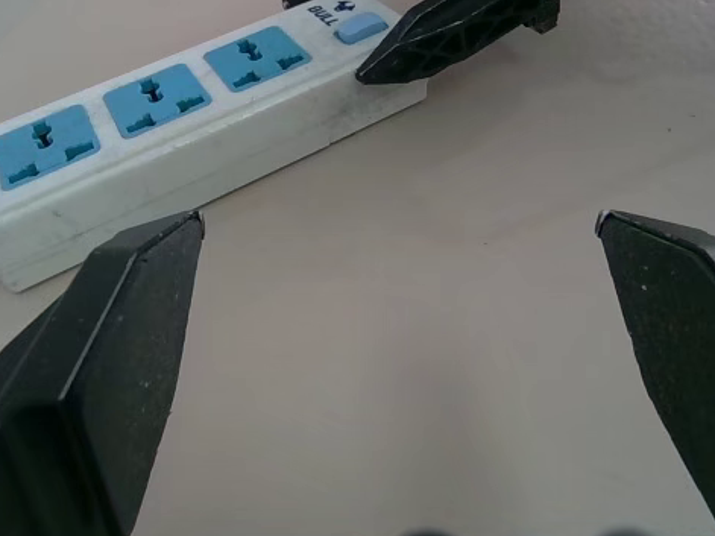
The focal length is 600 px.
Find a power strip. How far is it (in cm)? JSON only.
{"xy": [176, 132], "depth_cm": 20.7}
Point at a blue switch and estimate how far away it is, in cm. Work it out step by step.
Pixel: (362, 26)
Edges: (338, 37), (380, 18)
Apparent span = sqrt((380 - 338)**2 + (37 - 18)**2) = 46 px
Actual span ~ 1.9 cm
Depth = focal length * actual span / apparent span = 600 * 1.9 / 46 = 24.8 cm
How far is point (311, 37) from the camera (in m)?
0.239
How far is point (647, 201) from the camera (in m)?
0.213
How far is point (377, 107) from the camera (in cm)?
24.5
